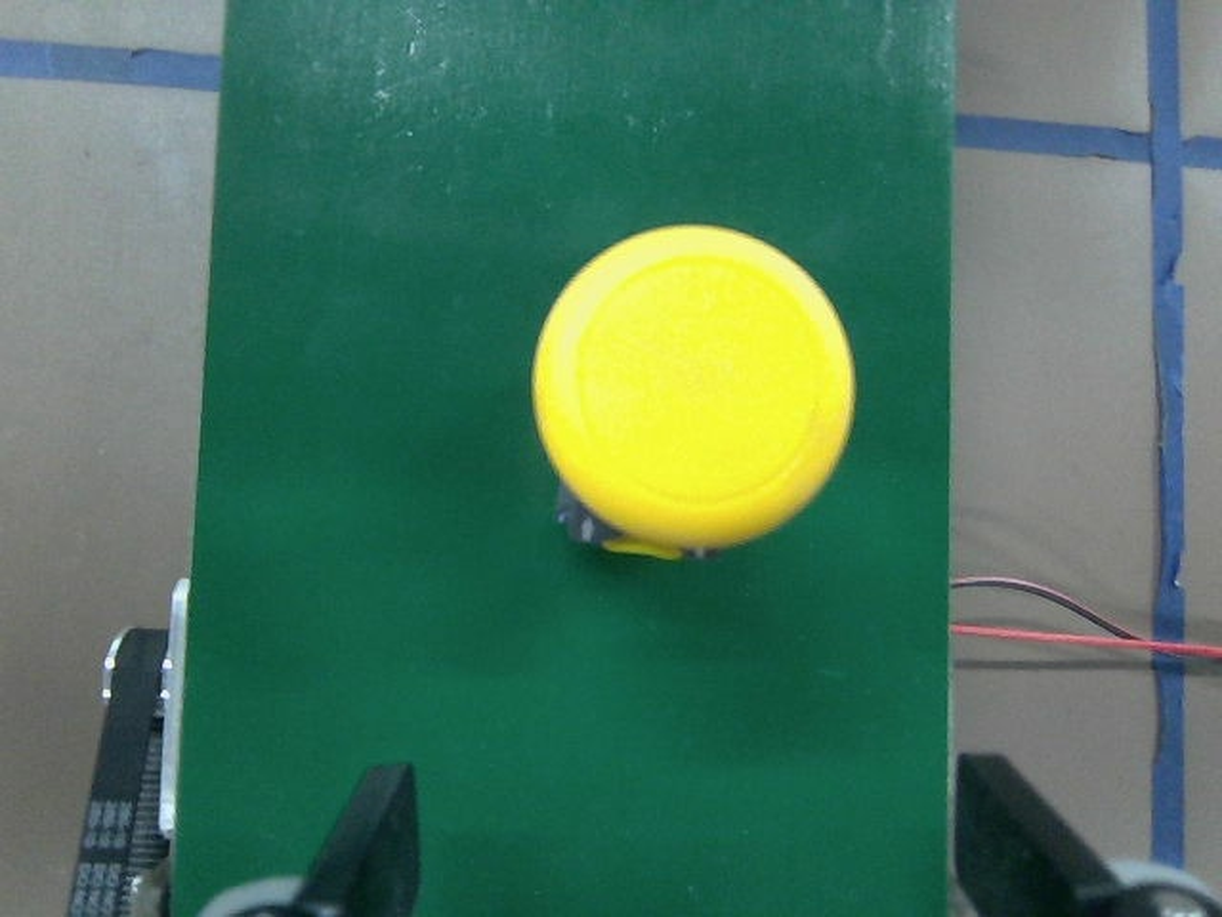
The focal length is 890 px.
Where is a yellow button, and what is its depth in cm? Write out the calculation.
Pixel: (694, 362)
Edge pixels: (693, 226), (693, 547)
Apparent size = 547 − 226 = 321 px
Actual size ≈ 4.5 cm
Distance = focal length × actual size / apparent size = 890 × 4.5 / 321 = 12.5 cm
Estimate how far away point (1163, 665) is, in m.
0.252
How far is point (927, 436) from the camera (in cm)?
17.6
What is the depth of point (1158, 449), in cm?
25.6
